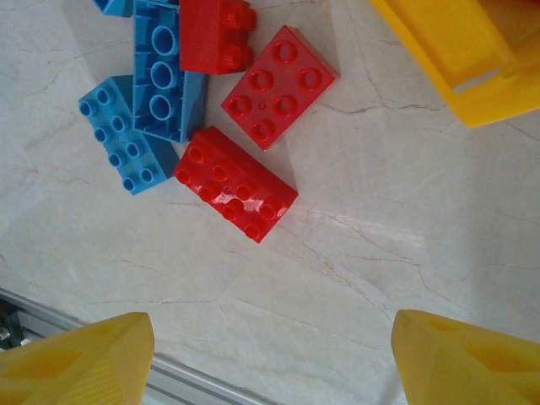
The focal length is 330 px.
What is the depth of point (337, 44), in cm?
15.2
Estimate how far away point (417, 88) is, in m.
0.15
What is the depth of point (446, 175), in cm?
15.8
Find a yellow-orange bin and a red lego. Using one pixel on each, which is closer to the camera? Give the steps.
Yellow-orange bin: at (456, 51), depth ≈ 10.7 cm
Red lego: at (237, 185), depth ≈ 17.2 cm
Comparison: 10.7 < 17.2
Answer: yellow-orange bin
